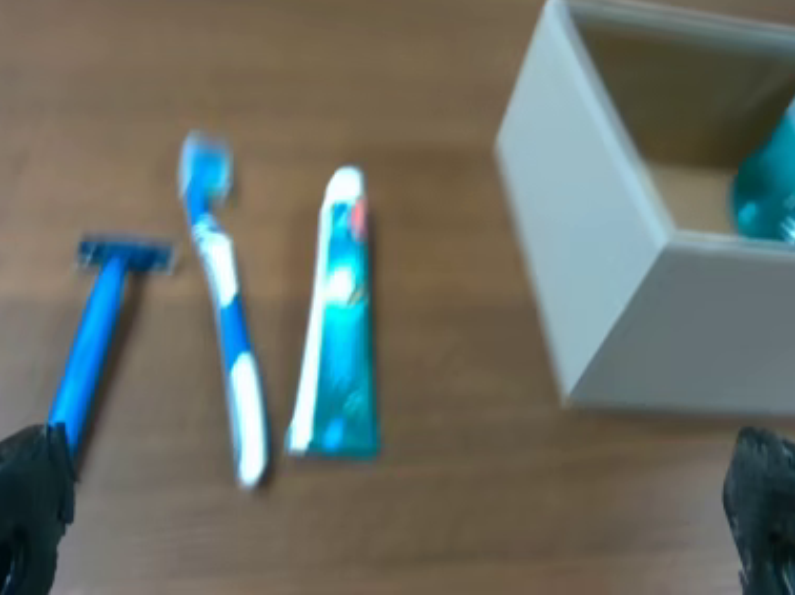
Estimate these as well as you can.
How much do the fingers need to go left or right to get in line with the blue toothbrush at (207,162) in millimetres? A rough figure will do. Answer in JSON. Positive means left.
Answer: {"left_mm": 101}
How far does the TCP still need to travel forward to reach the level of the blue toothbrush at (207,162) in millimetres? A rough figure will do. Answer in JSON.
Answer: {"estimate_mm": 258}
